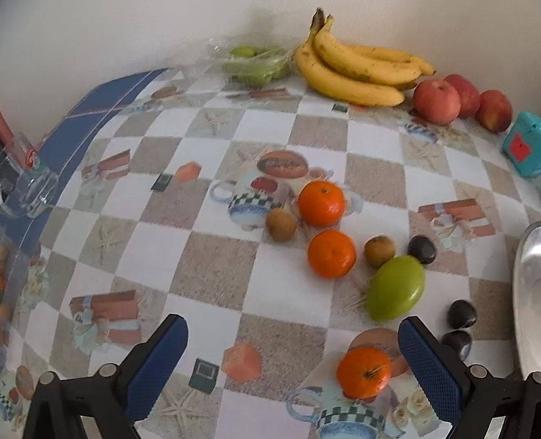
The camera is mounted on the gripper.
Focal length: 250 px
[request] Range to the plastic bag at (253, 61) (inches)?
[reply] 12.1 inches.
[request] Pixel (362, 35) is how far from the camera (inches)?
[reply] 13.2 inches.
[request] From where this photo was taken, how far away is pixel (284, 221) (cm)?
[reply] 20.2 centimetres.
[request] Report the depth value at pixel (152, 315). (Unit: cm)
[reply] 18.5 centimetres.
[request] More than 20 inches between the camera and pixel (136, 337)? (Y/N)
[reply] N.
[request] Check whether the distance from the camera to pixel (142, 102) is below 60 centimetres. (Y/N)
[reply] Y.
